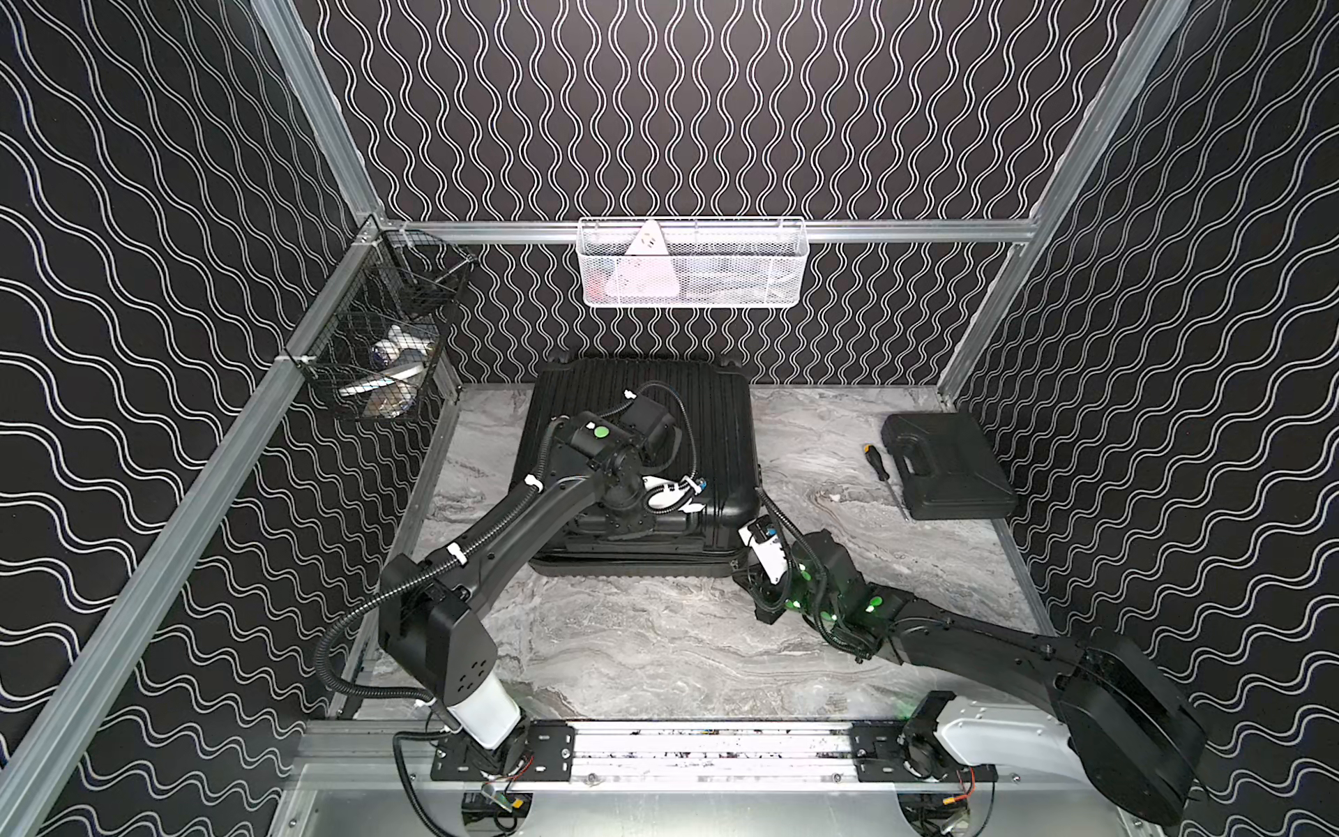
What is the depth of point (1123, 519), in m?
0.761
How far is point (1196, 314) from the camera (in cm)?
66.0
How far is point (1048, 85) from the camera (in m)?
0.794
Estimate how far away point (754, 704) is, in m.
0.804
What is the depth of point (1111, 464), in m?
0.793
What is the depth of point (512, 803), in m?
0.729
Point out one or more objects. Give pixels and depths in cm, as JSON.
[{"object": "aluminium frame crossbar", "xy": [393, 229], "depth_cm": 92.8}, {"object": "black plastic tool case", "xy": [946, 464], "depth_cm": 102.0}, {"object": "pink triangular card", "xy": [646, 270], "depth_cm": 88.5}, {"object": "black handled screwdriver", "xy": [874, 457], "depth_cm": 108.2}, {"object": "silver items in black basket", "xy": [397, 360], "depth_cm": 87.2}, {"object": "black wire corner basket", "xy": [372, 349], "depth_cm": 85.6}]
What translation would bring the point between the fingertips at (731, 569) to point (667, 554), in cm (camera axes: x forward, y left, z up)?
-0.6, 10.3, 2.5
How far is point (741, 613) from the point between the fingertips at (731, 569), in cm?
11.0
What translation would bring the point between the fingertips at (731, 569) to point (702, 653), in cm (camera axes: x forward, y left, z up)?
1.5, 4.6, -14.0
